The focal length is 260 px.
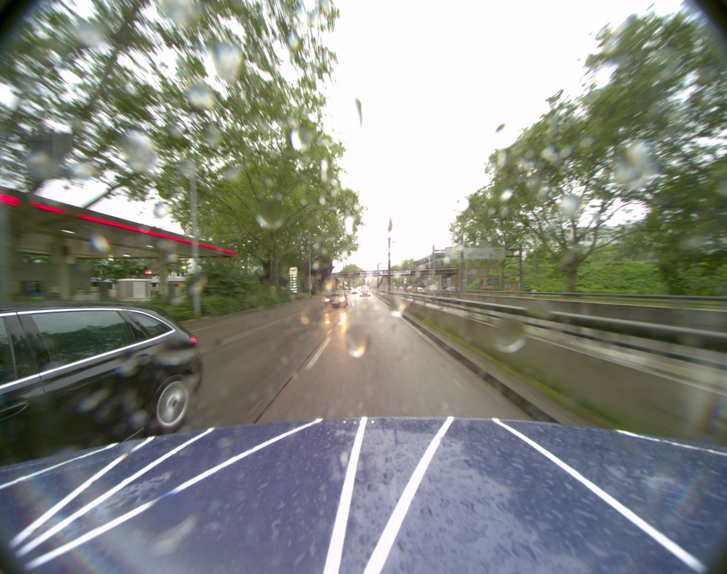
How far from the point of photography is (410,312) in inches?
537

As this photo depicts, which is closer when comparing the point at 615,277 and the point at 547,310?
the point at 547,310

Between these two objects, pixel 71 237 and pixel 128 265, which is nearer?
pixel 71 237

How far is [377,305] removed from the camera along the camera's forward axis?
72.6 feet

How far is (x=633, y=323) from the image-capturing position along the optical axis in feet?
31.9

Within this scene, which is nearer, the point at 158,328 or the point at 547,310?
the point at 158,328

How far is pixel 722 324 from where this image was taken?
23.9 feet

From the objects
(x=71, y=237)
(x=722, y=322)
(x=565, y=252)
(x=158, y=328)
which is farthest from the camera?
(x=565, y=252)

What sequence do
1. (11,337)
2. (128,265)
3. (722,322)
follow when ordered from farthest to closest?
(128,265) → (722,322) → (11,337)

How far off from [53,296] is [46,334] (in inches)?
925

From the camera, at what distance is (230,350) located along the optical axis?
7.54 m

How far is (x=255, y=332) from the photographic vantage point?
9.64 meters

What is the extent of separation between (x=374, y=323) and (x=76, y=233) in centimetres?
1831

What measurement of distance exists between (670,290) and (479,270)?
32.8m

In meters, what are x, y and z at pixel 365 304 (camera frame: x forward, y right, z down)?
(24.04, 0.04, 1.36)

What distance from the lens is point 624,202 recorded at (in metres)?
28.6

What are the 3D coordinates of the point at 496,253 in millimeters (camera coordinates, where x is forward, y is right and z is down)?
(37822, 19481, -5335)

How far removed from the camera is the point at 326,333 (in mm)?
9575

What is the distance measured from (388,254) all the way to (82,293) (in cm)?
2437

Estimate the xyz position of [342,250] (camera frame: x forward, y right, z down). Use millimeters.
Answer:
(48811, -4304, -7529)

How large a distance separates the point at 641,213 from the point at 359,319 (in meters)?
35.4

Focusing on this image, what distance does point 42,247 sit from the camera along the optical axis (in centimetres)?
2020

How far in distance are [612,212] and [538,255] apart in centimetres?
1186
